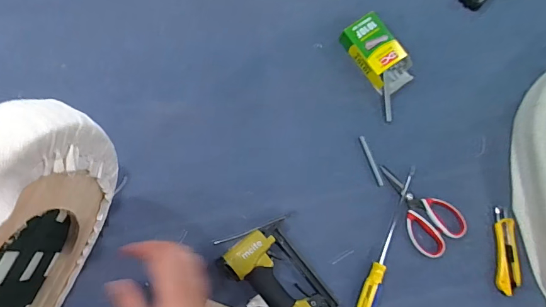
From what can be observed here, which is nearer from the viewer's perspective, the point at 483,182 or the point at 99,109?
the point at 99,109

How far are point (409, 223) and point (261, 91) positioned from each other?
1.248ft

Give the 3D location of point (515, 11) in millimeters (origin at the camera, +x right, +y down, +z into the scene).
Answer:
(489, -286, 875)

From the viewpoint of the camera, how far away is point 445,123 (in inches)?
32.31

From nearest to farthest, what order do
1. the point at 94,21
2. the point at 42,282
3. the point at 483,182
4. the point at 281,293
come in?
the point at 42,282
the point at 281,293
the point at 94,21
the point at 483,182

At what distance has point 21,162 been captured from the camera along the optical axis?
0.271 metres

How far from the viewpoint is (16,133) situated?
0.899 ft

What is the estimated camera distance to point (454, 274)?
2.436 ft

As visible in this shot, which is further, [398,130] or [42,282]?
[398,130]

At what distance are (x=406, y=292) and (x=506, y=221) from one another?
26.2cm

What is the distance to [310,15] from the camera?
2.641 ft

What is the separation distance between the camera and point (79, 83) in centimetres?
68.2

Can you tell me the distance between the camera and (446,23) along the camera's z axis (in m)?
0.869

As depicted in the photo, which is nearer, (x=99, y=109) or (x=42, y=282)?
(x=42, y=282)

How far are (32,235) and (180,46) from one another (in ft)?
1.534

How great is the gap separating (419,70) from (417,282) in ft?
1.369

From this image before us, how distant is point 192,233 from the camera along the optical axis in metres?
0.659

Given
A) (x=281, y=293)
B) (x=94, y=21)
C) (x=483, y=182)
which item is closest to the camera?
(x=281, y=293)

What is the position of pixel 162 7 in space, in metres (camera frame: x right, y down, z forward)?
(-0.224, -0.289, 0.750)

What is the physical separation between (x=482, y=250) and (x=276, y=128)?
46.2cm

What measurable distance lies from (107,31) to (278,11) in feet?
1.127

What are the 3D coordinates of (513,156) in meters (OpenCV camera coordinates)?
(0.488, 0.013, 0.848)

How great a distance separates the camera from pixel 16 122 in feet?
0.929
